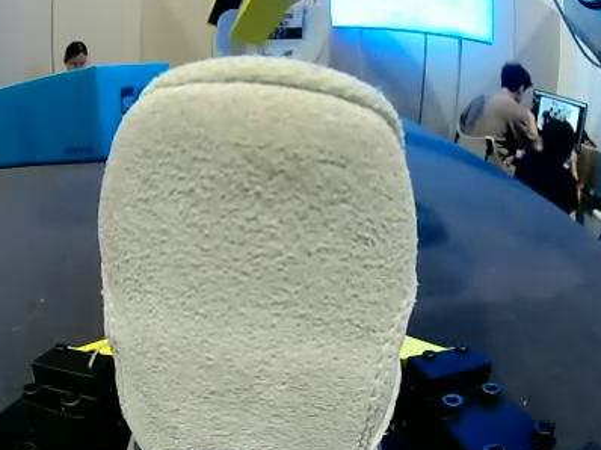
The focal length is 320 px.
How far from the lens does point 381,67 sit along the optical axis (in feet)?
6.537

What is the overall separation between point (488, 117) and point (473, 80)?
0.356 m

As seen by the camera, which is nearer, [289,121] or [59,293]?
[289,121]

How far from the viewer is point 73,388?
0.054 metres

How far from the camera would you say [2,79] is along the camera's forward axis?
4.235 feet

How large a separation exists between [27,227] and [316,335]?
0.999 feet

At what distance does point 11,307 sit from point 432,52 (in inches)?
92.54

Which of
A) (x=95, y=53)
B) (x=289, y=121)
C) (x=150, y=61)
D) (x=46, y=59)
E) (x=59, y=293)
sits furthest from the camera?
(x=150, y=61)

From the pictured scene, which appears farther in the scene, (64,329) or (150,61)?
(150,61)

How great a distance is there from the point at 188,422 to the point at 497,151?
2.007 m

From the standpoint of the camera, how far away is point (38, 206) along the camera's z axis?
0.842ft

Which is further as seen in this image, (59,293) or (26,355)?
(59,293)

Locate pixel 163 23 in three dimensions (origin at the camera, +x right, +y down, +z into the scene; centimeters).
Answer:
(-108.8, -167.2, 208.1)

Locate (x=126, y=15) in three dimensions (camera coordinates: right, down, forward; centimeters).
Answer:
(-141.2, -175.7, 195.4)

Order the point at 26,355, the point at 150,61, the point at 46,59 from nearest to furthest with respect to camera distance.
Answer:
the point at 26,355, the point at 46,59, the point at 150,61

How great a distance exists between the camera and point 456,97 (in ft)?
5.895

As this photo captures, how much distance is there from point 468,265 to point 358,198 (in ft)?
0.698

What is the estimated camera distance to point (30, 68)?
4.888 feet

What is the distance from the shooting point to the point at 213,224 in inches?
1.90

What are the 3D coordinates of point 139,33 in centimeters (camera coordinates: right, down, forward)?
(-134.6, -165.2, 213.8)

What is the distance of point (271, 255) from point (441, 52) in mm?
2312

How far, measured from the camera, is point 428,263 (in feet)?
0.730

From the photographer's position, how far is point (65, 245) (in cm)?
20.2
